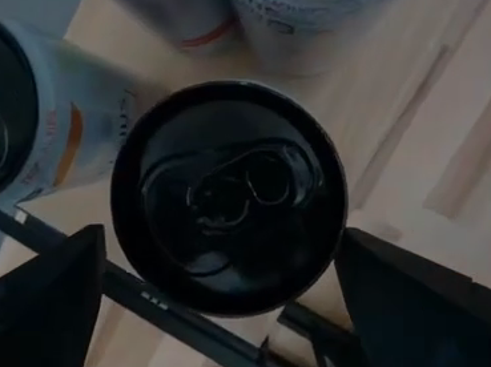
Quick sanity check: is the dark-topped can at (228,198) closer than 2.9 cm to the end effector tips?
yes
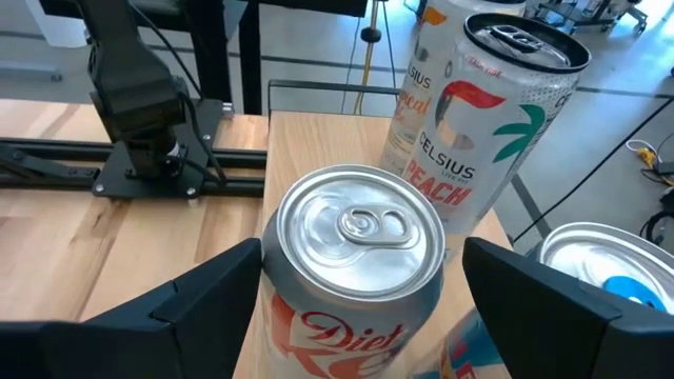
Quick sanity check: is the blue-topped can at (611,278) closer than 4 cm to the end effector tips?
no
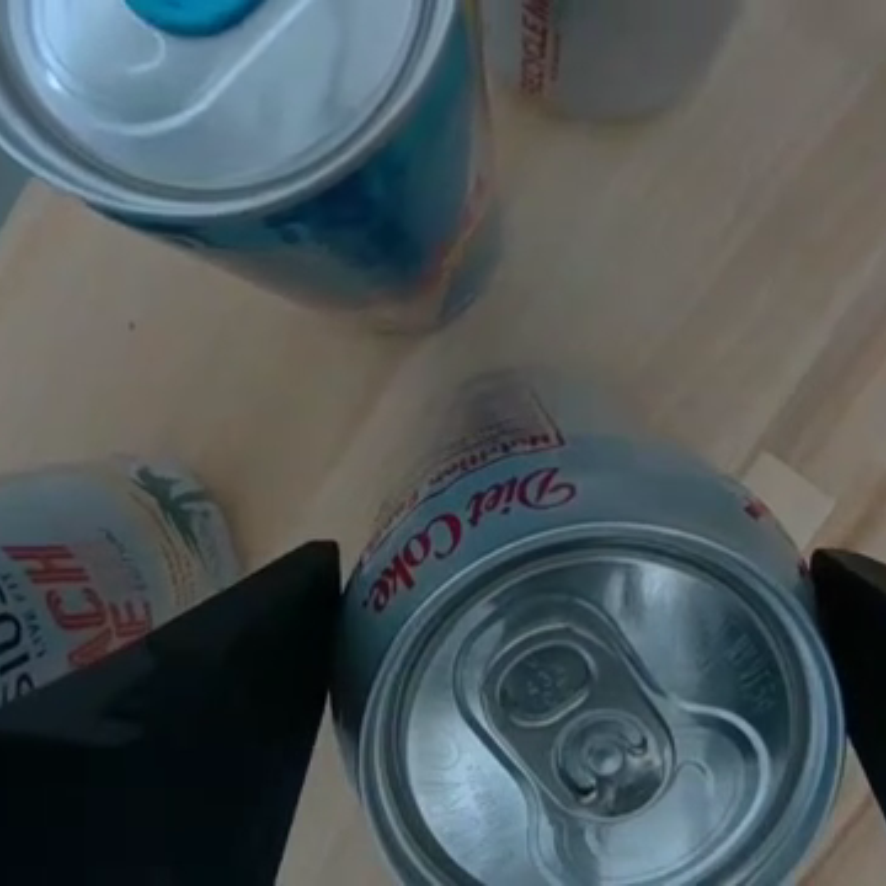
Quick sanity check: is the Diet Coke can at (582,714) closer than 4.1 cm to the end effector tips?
yes
